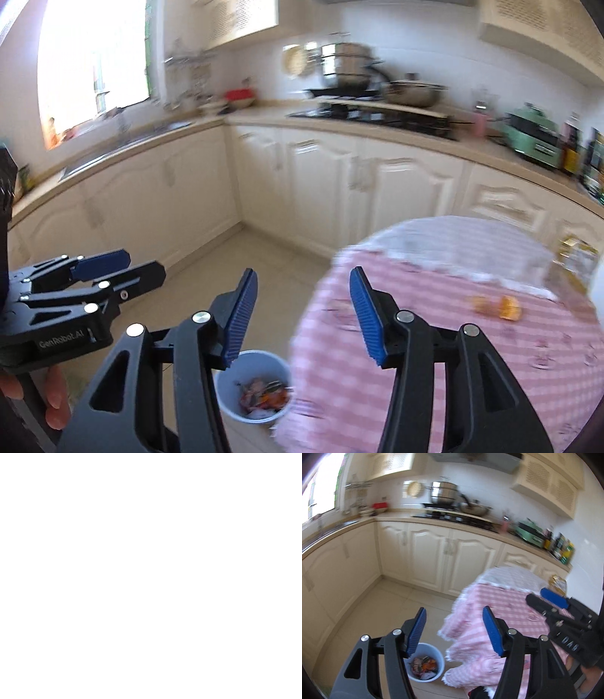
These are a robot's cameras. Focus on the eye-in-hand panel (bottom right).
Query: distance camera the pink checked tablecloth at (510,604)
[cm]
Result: The camera is 33.1 cm from the pink checked tablecloth at (510,604).
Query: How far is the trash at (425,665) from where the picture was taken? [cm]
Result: Looks like 63.1 cm.
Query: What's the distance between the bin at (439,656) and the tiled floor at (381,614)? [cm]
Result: About 71.5 cm.
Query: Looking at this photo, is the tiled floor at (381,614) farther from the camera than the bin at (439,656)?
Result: Yes
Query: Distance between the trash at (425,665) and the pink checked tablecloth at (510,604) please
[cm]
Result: Best guess: 70.6 cm.
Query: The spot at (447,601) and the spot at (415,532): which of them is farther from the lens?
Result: The spot at (447,601) sits farther back.
